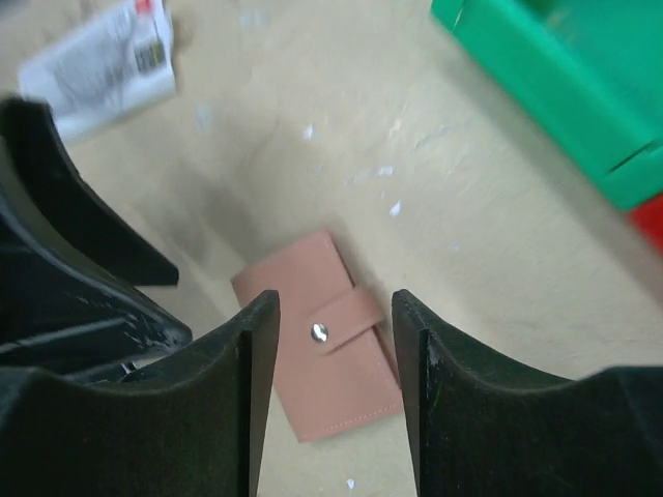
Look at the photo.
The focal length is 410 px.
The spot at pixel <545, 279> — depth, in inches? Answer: About 7.6 inches.
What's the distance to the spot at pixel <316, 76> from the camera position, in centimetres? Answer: About 23.9 centimetres.
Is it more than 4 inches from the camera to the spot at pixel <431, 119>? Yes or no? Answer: Yes.
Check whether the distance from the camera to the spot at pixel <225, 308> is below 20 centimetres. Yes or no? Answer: No.
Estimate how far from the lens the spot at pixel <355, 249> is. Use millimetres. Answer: It's roughly 234 millimetres from the lens.
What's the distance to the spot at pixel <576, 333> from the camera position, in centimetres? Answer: The camera is 18.9 centimetres from the spot at pixel <576, 333>.
